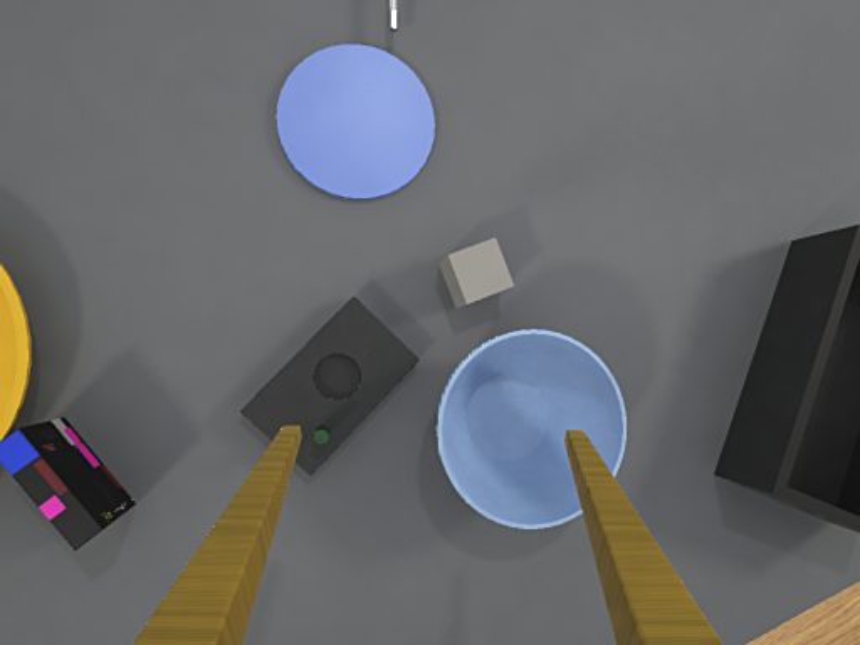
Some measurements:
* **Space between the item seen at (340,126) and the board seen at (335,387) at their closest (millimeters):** 54
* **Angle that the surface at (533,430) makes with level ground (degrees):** 0
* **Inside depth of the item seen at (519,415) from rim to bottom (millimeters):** 44
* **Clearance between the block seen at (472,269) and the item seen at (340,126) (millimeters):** 47
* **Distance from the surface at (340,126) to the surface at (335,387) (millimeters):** 142
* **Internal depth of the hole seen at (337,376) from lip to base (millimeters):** 4
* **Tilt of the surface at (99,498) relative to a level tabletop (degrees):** 90
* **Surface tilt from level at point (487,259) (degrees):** 0
